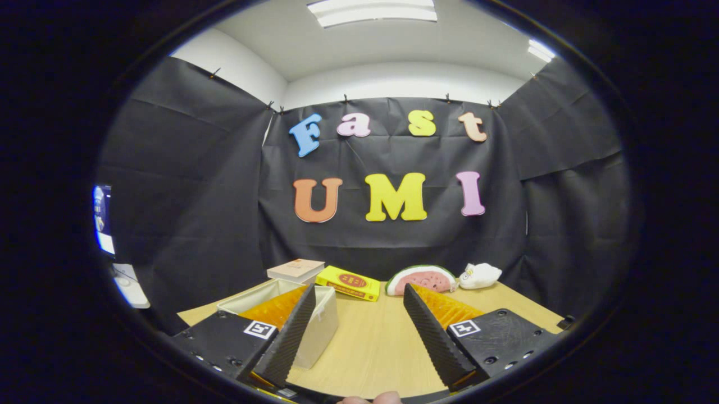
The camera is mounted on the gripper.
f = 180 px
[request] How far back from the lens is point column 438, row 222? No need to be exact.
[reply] ~98cm.
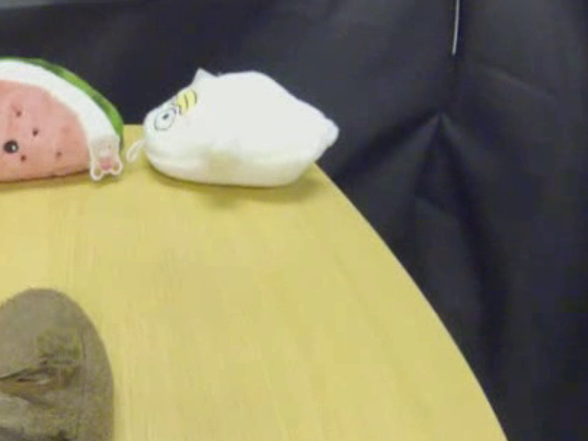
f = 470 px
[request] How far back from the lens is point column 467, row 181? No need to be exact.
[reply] ~84cm.
